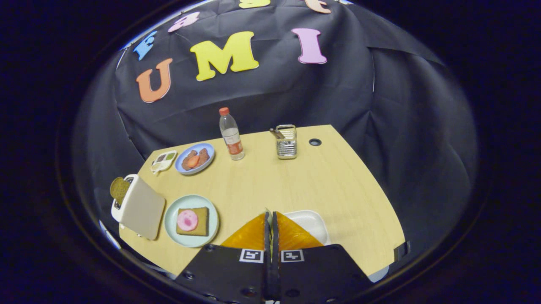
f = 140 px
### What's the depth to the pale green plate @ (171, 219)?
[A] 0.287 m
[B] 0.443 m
[A]

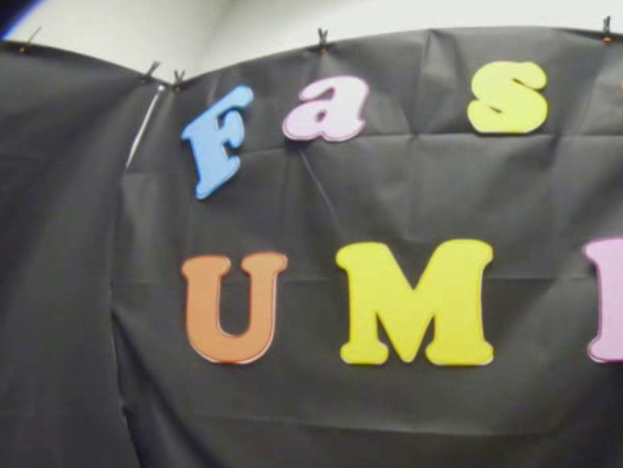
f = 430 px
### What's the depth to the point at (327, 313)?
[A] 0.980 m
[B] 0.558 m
[A]

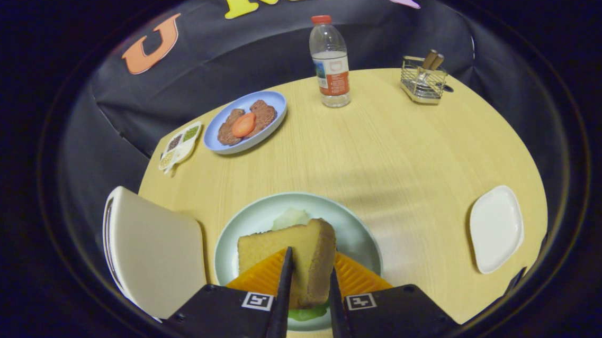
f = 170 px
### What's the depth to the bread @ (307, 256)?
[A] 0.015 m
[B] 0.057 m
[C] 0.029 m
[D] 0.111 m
[D]

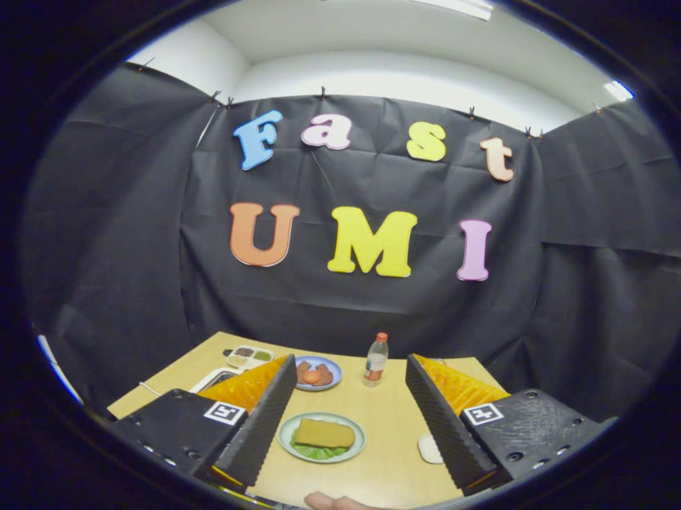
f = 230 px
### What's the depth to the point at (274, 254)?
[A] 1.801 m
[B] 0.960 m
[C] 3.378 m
[B]

